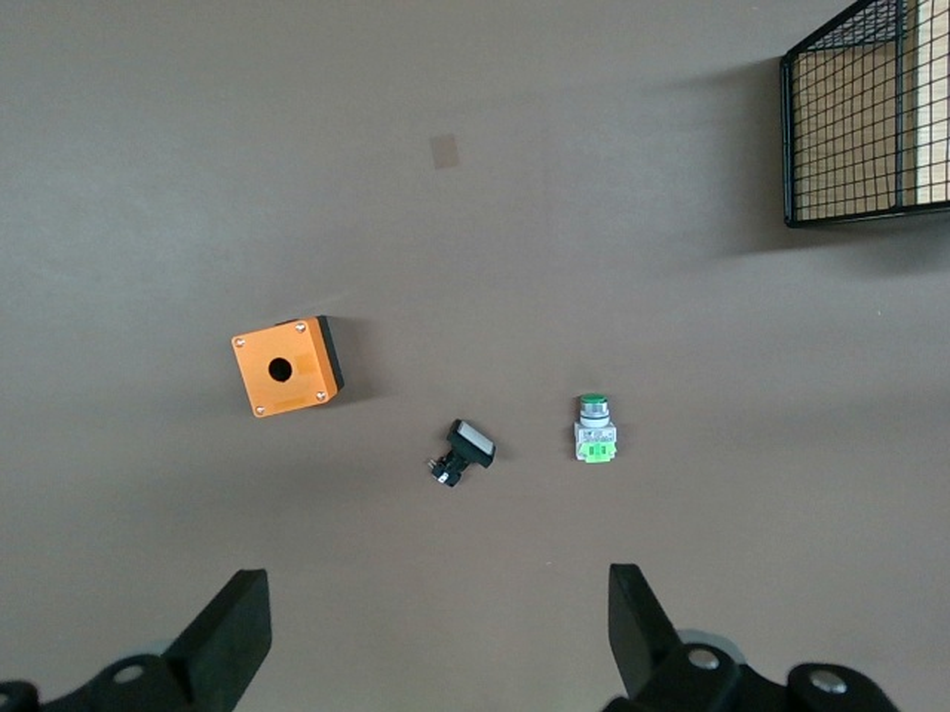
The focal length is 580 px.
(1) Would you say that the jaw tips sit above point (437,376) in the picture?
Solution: No.
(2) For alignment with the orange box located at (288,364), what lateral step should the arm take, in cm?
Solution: I'd say 16.5 centimetres to the left.
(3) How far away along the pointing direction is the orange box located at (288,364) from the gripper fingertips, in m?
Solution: Something like 0.365 metres.
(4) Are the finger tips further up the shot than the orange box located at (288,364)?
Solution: No.
